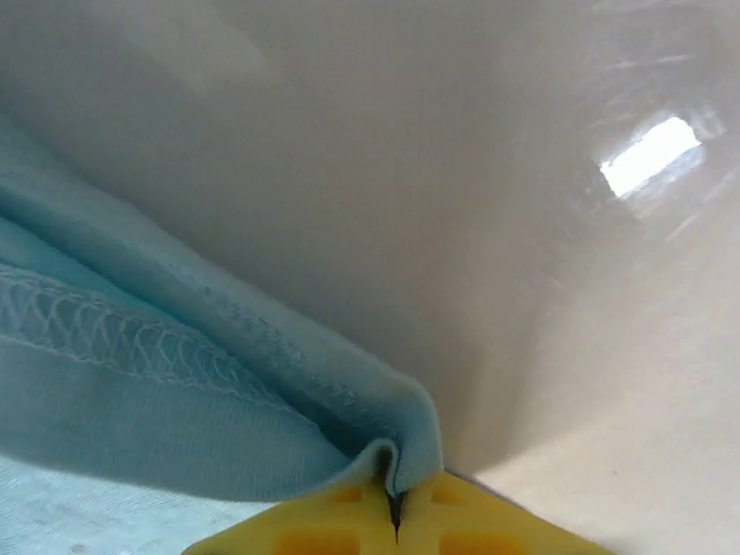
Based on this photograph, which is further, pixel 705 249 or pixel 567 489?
pixel 567 489

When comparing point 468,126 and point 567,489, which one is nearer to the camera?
point 468,126

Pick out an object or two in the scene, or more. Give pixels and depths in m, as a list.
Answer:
- stitched hem (153, 355): 0.077 m

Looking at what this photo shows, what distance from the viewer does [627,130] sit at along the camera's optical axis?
0.197 ft

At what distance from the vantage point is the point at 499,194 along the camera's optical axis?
65mm

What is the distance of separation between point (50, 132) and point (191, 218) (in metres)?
0.02

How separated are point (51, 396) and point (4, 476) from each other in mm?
25

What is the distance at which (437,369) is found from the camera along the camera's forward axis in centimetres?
7.9

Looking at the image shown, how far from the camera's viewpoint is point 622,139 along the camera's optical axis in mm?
61

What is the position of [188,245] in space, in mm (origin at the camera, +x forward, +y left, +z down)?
(70, 22, -4)

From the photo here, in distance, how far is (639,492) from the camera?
0.304 feet

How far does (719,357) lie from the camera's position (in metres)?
0.08

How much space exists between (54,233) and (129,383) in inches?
0.90

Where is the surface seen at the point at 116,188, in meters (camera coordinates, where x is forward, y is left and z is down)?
(0.067, 0.030, -0.010)

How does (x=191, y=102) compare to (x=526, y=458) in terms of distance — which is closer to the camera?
(x=191, y=102)

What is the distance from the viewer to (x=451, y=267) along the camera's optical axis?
0.230 ft

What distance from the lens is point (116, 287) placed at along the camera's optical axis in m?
0.07
